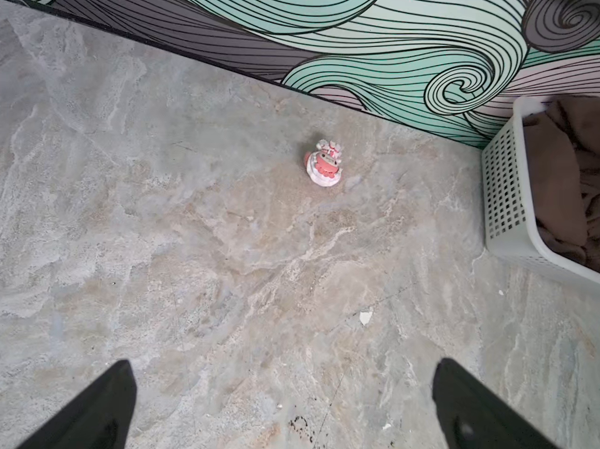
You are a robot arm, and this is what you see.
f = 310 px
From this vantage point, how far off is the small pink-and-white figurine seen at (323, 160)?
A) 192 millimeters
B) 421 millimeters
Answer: B
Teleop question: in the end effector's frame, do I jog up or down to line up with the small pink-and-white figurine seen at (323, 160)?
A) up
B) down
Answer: B
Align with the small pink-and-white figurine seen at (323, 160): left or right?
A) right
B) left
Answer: A
